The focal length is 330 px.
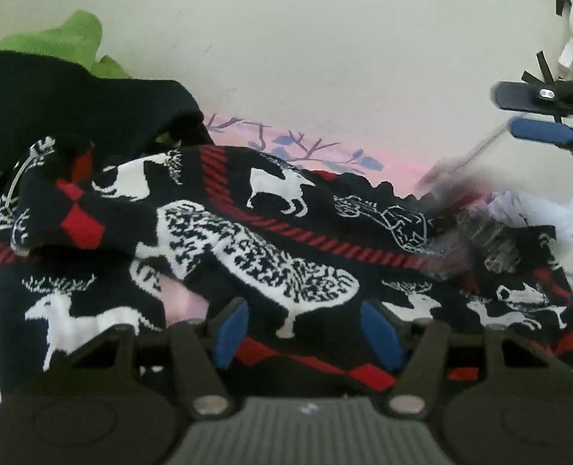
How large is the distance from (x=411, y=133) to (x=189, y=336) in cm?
46.0

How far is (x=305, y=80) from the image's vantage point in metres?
0.41

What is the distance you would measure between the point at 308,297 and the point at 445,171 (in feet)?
1.36

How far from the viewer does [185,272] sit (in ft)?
0.57

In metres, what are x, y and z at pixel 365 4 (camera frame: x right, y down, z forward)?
(0.097, -0.292, 0.348)

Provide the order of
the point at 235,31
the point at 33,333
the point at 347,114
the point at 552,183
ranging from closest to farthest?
the point at 33,333, the point at 235,31, the point at 347,114, the point at 552,183

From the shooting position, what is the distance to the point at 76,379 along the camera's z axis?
0.06m

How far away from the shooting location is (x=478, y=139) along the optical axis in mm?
466

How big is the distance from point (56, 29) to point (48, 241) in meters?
0.26

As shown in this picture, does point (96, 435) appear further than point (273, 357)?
No

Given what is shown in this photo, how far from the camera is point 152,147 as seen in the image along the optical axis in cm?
27.3

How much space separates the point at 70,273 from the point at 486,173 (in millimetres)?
593

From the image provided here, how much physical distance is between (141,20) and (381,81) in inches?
13.10

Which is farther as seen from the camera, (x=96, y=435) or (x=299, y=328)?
(x=299, y=328)

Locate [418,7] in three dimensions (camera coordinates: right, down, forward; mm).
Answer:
(170, -302, 348)

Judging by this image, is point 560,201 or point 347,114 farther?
point 560,201

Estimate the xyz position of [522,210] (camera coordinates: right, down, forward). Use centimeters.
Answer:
(35.4, -3.3, 41.3)

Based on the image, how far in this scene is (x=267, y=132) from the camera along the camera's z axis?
0.43 m

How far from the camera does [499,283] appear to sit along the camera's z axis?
252 millimetres

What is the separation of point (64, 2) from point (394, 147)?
53.1cm

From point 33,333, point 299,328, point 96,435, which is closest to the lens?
point 96,435

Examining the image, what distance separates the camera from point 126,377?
6.6cm

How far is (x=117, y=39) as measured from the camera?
34.6 centimetres
